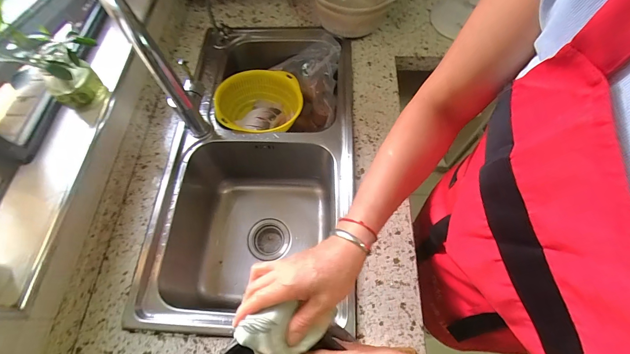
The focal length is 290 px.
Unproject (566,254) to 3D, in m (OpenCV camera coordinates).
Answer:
(0.187, 0.058, 0.224)

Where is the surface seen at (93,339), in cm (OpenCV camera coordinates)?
(-37.6, 27.4, 47.7)

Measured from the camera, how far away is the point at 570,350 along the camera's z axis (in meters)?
0.24

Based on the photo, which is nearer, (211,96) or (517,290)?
(517,290)

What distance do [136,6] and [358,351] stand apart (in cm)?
87.6

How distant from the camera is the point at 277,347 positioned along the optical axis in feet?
0.95

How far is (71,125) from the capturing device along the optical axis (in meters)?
0.55

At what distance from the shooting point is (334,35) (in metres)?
0.78

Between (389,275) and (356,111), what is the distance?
365 millimetres

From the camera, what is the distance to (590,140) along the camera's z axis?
0.19 metres

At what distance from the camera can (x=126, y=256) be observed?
538mm

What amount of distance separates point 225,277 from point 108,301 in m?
0.26

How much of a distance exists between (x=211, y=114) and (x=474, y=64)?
0.55 meters

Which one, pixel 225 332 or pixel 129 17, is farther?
pixel 225 332

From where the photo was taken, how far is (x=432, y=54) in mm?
757

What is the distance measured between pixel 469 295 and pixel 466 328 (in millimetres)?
88

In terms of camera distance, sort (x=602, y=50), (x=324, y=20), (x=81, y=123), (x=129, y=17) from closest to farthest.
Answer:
(x=602, y=50) → (x=129, y=17) → (x=81, y=123) → (x=324, y=20)

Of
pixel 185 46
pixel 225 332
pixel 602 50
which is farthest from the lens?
pixel 185 46

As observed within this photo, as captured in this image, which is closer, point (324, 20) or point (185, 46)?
point (324, 20)

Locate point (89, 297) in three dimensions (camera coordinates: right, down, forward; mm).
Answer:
(-404, 215, 504)

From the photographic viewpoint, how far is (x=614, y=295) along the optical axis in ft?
0.65

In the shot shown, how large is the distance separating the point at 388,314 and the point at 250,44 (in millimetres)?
734

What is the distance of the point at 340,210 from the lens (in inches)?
23.41
